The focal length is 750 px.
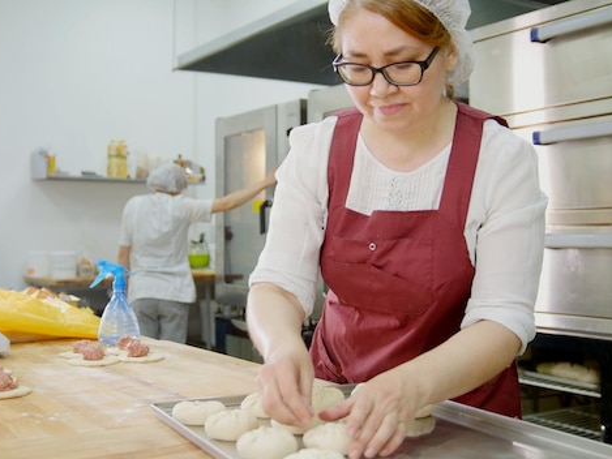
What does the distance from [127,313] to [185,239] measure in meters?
3.00

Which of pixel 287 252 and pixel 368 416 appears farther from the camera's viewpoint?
pixel 287 252

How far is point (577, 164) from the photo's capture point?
8.18 ft

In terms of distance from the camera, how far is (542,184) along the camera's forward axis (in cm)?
260

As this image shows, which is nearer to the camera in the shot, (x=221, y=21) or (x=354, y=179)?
(x=354, y=179)

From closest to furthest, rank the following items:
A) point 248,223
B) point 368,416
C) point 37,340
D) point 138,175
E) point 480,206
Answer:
point 368,416
point 480,206
point 37,340
point 248,223
point 138,175

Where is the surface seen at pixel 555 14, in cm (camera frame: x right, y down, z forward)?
(83, -72, 253)

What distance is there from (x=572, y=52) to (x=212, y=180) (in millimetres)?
4838

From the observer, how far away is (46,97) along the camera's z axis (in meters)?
6.03

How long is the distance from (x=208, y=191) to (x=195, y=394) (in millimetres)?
5508

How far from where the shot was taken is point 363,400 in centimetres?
111

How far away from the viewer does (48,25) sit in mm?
6040

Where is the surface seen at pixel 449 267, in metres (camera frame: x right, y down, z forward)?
(0.28, 0.08, 1.48)

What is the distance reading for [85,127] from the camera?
6208mm

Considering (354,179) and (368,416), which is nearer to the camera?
(368,416)

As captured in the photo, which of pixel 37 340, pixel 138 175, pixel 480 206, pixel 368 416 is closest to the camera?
pixel 368 416

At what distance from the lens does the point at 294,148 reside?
5.25 feet

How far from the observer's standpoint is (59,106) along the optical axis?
20.0 feet

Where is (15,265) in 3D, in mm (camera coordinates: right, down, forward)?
(-2316, 286, 5920)

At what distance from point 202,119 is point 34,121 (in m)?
1.52

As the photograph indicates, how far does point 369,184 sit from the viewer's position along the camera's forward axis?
157cm

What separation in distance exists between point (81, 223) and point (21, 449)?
5.28m

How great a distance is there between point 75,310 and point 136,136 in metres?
4.31
